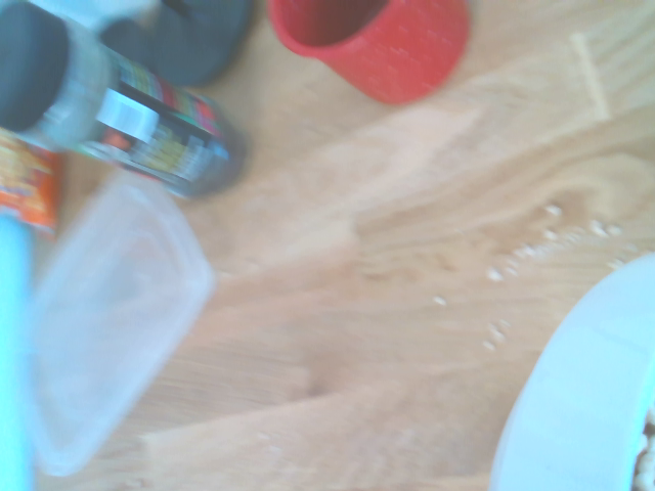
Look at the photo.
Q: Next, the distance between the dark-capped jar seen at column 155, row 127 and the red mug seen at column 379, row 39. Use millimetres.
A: 142 mm or so.
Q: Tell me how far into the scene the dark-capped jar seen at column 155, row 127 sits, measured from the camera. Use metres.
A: 0.359 m from the camera.
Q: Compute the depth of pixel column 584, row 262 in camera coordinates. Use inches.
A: Around 11.3 in.
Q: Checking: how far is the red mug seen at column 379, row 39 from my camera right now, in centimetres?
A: I'd estimate 29.6 cm.
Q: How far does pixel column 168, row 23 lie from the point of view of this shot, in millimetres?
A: 500 mm.
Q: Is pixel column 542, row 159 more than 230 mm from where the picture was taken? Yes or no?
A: yes
